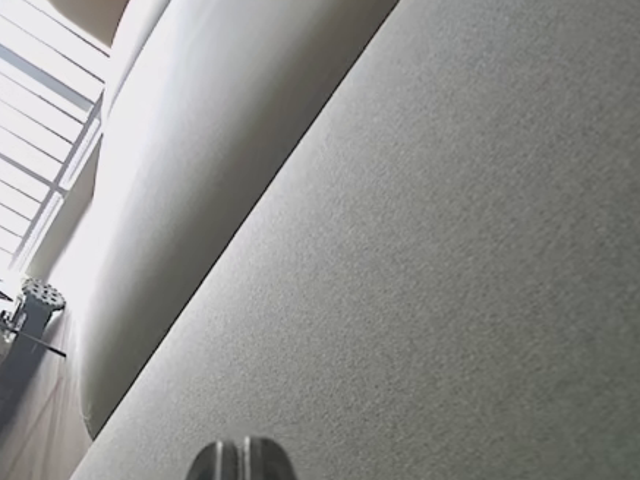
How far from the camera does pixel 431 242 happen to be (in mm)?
257

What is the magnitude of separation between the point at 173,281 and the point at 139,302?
0.05m

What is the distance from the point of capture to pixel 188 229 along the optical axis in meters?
0.66

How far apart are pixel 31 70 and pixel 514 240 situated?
3698 mm

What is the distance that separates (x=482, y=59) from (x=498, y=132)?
4.8 centimetres

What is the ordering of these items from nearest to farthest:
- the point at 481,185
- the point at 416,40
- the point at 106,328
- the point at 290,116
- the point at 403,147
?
the point at 481,185 < the point at 403,147 < the point at 416,40 < the point at 290,116 < the point at 106,328

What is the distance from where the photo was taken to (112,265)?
80.2cm

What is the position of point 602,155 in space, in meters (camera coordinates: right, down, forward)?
(0.077, -0.022, 0.216)

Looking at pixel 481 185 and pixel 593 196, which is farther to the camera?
pixel 481 185

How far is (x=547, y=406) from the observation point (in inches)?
7.33

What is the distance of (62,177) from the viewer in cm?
377.4

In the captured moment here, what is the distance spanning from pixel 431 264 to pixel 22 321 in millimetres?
2867

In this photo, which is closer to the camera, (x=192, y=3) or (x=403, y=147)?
(x=403, y=147)

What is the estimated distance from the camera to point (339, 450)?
23.8 cm

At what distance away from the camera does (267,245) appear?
378 millimetres

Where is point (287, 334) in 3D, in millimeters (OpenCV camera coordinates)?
(-13, 40, 307)

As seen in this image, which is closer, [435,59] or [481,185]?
[481,185]

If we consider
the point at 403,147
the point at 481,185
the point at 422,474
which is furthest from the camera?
the point at 403,147

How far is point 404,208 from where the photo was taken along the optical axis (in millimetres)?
280

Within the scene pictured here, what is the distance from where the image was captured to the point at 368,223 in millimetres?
297

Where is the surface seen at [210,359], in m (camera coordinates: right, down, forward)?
(-0.056, 0.061, 0.366)
